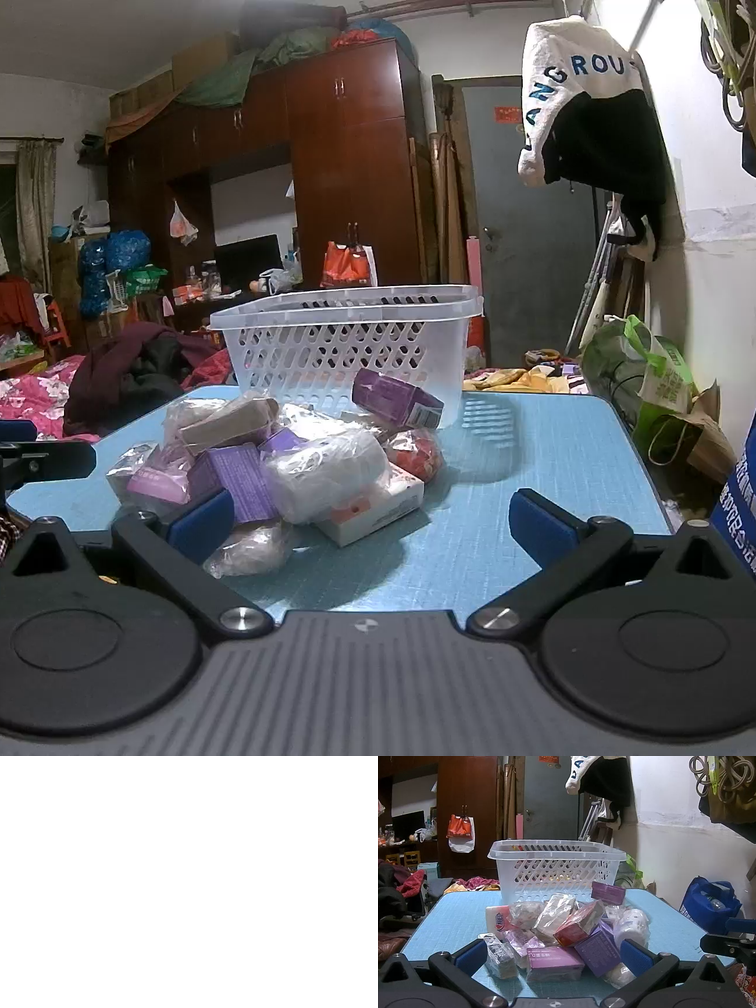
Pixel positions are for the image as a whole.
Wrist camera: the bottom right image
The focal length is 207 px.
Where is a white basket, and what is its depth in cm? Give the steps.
Pixel: (556, 869)
Edges: (498, 873), (618, 868)
Size in the image = sqrt((618 - 498)^2 + (873 - 868)^2) = 120 px
True size: about 24.8 cm
Distance from the camera = focal length * true size / size in the image = 207 * 24.8 / 120 = 42.8 cm
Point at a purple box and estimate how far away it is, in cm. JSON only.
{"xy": [553, 960], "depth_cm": 22.5}
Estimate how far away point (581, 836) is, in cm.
198.1
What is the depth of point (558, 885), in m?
0.41
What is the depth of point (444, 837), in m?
2.17
